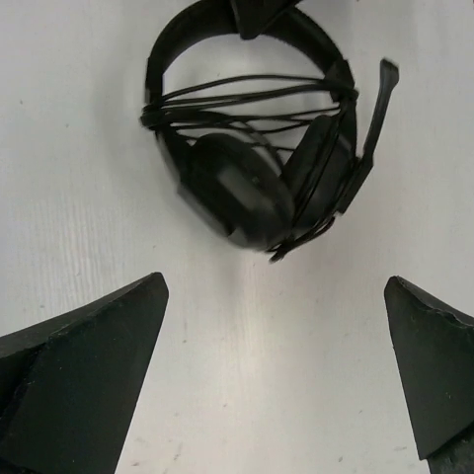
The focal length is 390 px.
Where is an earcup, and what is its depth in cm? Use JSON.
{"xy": [230, 180], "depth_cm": 24.7}
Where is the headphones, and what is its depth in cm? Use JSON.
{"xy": [270, 206], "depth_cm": 25.0}
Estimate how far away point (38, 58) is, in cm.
32.2
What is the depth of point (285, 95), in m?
0.362
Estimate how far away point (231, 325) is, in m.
0.363
